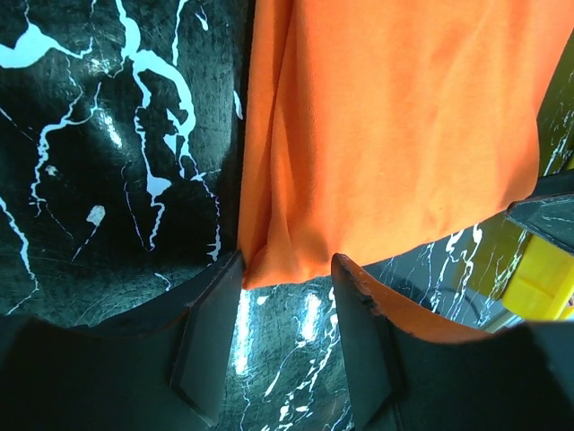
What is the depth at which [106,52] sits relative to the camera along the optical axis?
0.094m

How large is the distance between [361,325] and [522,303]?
452 millimetres

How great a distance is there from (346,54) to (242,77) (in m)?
0.040

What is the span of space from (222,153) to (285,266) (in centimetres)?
5.4

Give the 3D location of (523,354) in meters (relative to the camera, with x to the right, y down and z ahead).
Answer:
(0.023, 0.014, 0.035)

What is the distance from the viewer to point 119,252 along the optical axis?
120mm

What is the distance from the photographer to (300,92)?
125 millimetres

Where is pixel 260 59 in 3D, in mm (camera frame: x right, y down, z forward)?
(-9, -54, 118)

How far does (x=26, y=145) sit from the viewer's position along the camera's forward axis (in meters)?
0.092

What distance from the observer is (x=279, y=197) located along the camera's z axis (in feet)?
0.459

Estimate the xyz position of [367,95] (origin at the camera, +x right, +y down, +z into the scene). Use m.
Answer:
(0.032, -0.050, 0.142)

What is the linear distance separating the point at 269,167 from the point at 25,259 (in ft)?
0.279

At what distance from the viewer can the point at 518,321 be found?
1.817 feet

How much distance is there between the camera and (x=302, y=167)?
139 millimetres

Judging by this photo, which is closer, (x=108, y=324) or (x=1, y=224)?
(x=108, y=324)

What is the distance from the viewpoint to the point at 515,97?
0.206 metres

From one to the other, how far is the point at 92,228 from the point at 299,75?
86 mm

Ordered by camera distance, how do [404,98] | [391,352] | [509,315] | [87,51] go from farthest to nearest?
1. [509,315]
2. [404,98]
3. [87,51]
4. [391,352]

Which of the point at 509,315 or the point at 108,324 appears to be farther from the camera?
the point at 509,315

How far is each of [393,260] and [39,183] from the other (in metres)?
0.204

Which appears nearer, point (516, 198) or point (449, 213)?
point (449, 213)

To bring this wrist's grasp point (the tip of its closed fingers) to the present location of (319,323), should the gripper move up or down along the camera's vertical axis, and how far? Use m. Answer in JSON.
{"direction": "down", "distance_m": 0.046}

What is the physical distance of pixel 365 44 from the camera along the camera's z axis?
13.0 centimetres

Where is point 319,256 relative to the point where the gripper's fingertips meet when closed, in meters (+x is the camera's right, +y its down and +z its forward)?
(0.016, -0.002, 0.009)

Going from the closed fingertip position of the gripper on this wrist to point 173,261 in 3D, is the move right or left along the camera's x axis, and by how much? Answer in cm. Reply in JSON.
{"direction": "left", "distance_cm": 4.2}

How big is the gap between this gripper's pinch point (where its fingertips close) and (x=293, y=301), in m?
0.049

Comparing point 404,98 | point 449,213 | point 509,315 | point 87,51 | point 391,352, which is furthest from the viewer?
point 509,315
